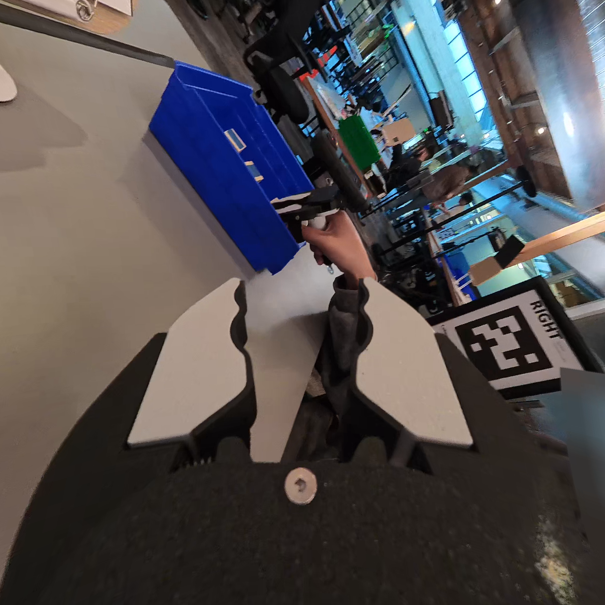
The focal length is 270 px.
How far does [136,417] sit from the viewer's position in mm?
65

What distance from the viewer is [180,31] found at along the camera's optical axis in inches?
22.74

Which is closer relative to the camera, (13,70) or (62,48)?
(13,70)

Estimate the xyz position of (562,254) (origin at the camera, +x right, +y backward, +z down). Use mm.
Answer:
(4204, -4283, -785)

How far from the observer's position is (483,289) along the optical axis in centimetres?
389.8

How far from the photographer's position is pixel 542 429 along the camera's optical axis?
58.36 inches

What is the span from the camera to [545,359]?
595mm

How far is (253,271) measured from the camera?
1.510 feet

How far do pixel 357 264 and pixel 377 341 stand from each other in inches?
13.91

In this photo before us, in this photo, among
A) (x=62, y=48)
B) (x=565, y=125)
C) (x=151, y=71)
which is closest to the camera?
(x=62, y=48)

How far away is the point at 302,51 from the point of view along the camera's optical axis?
5.644 feet

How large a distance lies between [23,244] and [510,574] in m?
0.342

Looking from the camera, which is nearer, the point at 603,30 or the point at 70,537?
the point at 70,537

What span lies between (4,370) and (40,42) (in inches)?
15.10

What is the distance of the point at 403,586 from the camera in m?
0.039

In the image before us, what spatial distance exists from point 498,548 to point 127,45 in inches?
26.47

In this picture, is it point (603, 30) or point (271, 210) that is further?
point (603, 30)

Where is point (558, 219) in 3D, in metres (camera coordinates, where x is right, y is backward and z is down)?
(4.323, -4.461, -1.407)

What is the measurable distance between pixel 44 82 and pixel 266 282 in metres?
0.355

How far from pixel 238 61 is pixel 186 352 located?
3574mm

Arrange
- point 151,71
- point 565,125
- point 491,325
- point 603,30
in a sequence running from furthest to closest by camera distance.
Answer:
1. point 565,125
2. point 603,30
3. point 491,325
4. point 151,71

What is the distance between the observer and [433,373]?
0.076 meters

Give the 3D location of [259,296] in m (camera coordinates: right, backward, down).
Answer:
(-0.071, -0.449, -0.011)
